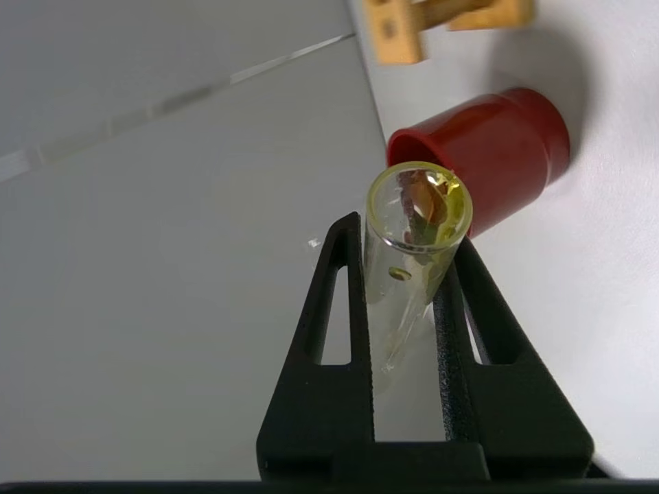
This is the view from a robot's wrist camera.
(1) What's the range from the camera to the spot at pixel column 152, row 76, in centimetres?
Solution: 37.7 cm
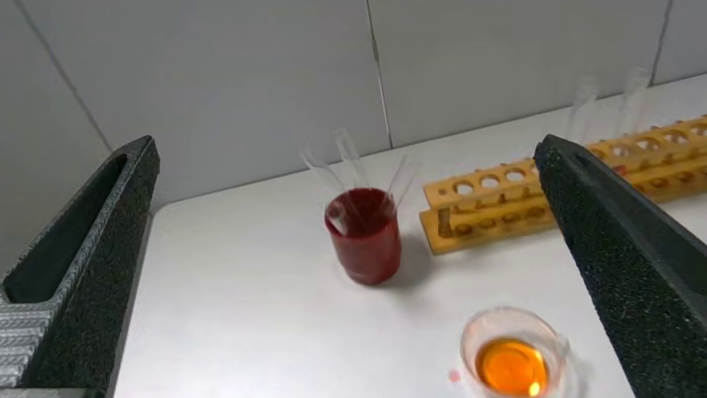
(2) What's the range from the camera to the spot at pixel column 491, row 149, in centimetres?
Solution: 72.4 cm
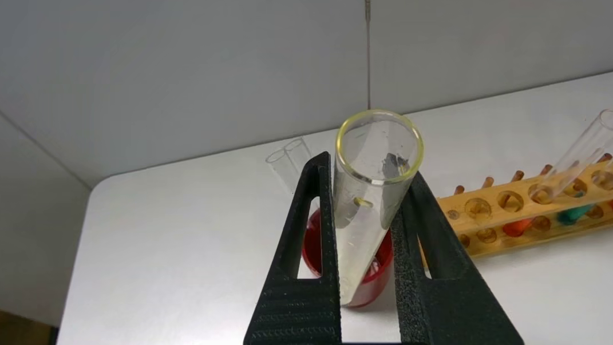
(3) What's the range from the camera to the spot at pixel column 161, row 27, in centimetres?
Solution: 37.0 cm
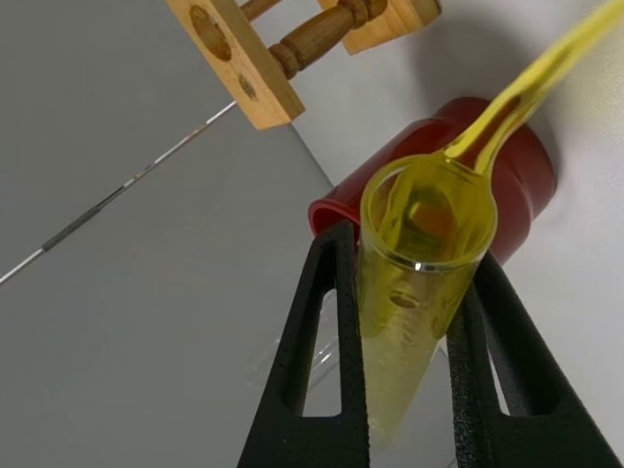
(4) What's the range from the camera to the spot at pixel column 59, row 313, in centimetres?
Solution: 40.6 cm
